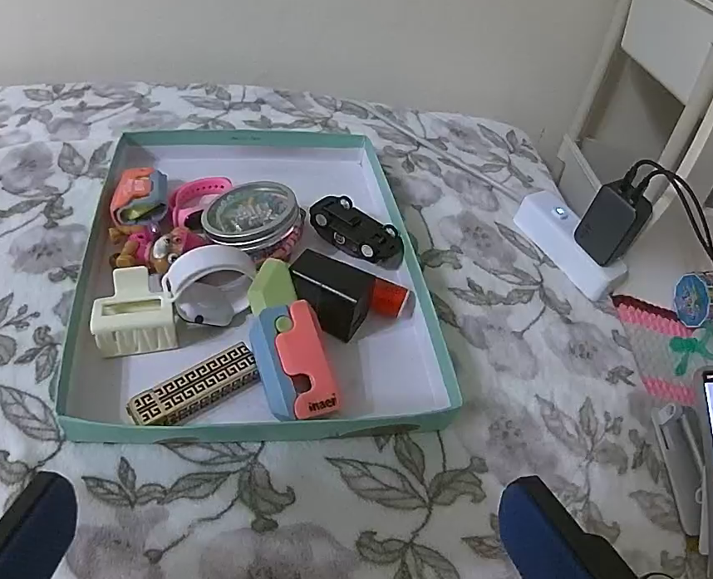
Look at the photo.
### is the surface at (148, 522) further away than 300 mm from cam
No

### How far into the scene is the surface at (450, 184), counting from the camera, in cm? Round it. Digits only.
51

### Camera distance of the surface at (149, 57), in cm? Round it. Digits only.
55

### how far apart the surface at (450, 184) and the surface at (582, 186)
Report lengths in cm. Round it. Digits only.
23

